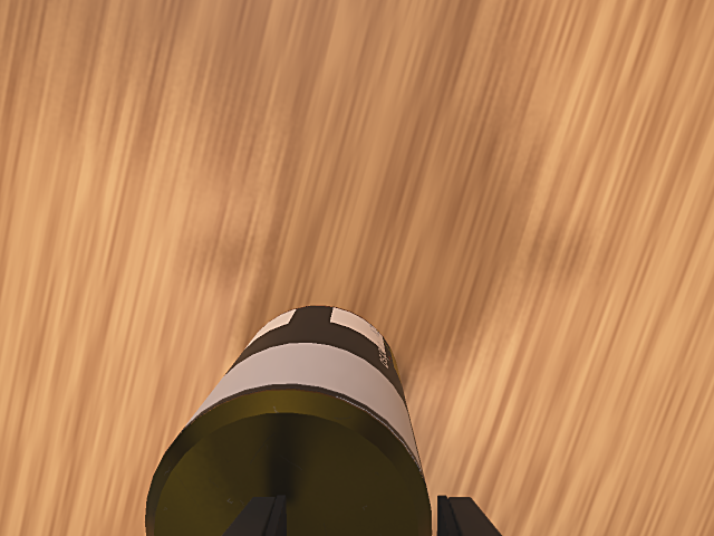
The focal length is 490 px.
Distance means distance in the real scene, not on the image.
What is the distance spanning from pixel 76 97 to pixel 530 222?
20.8 cm

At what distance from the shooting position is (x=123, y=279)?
22.5cm

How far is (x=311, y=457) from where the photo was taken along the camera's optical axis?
0.392ft

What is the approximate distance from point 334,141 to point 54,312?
0.151 meters

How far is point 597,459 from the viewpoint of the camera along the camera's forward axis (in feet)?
0.775

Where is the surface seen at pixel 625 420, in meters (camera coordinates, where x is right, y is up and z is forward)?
(0.128, -0.073, 0.234)

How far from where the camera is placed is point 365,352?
172 millimetres

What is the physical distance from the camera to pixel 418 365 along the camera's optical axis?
9.07 inches

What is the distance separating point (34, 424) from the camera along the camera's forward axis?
0.234 meters

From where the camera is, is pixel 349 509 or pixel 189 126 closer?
pixel 349 509

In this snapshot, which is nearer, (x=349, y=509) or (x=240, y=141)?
(x=349, y=509)

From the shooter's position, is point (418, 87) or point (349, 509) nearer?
point (349, 509)

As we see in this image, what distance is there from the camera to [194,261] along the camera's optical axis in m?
0.224

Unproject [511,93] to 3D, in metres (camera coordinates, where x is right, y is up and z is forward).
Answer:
(0.067, 0.076, 0.214)

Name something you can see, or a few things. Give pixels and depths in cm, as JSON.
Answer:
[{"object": "can", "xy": [299, 438], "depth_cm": 11.9}]

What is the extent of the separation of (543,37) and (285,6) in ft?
0.367

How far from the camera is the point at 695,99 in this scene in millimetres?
214

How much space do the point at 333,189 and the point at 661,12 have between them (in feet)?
0.523
